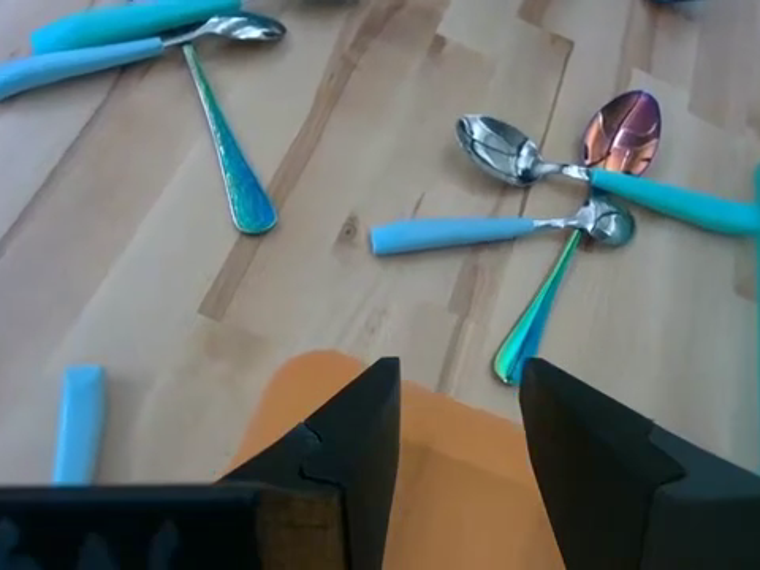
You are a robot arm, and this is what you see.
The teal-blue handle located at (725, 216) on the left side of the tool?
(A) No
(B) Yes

(A)

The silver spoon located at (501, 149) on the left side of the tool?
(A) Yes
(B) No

(B)

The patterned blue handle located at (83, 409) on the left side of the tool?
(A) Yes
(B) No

(A)

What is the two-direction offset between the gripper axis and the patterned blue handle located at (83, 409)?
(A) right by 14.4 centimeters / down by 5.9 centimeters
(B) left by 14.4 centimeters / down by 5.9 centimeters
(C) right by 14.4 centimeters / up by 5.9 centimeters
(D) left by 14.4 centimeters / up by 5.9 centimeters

(B)

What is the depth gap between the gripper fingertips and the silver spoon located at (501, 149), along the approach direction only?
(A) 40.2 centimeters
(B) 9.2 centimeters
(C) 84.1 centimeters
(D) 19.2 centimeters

(D)

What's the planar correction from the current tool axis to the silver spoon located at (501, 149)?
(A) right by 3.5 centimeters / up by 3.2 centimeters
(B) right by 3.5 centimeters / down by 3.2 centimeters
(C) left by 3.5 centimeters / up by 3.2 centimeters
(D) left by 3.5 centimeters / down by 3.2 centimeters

(A)

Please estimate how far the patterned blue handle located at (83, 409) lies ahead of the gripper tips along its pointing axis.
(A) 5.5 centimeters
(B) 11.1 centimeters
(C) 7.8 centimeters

(C)

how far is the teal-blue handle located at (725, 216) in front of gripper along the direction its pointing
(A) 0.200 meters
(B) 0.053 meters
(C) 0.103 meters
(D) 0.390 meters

(A)

